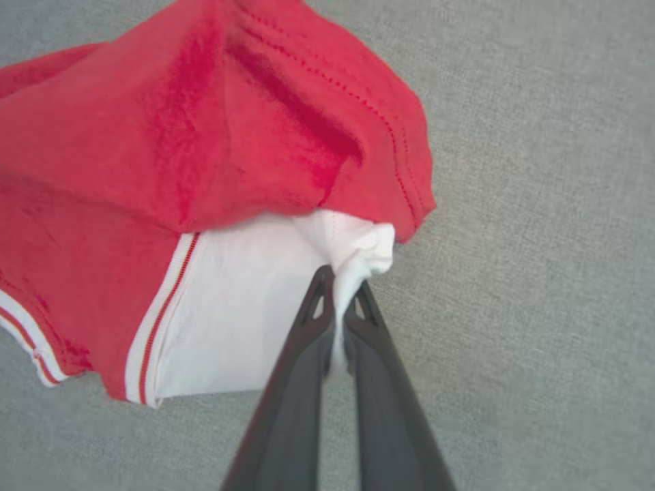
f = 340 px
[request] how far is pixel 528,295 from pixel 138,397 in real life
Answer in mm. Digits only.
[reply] 206
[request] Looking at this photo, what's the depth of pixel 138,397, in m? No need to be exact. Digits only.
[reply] 0.16
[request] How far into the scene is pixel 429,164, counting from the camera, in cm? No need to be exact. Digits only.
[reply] 17
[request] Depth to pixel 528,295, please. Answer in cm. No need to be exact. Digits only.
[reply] 18
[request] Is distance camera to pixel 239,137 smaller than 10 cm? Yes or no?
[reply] no
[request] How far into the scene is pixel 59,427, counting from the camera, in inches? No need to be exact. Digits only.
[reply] 7
